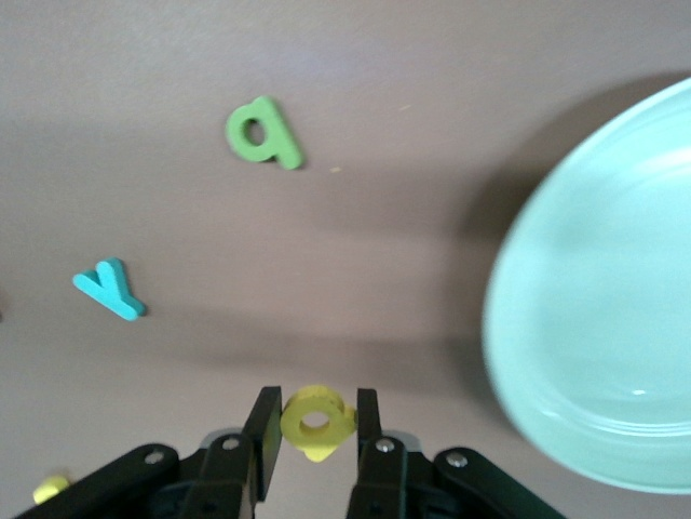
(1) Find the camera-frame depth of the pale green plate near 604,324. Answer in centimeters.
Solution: Close to 20.1 cm.
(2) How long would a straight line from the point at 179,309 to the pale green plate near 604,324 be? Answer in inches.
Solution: Roughly 8.3 in.
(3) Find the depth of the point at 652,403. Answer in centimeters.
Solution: Its depth is about 21.2 cm.
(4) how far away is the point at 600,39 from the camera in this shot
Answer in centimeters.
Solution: The camera is 16.6 cm from the point at 600,39.
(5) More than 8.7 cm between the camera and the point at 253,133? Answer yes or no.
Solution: yes
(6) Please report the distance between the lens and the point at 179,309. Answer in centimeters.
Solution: 21.7 cm, roughly.
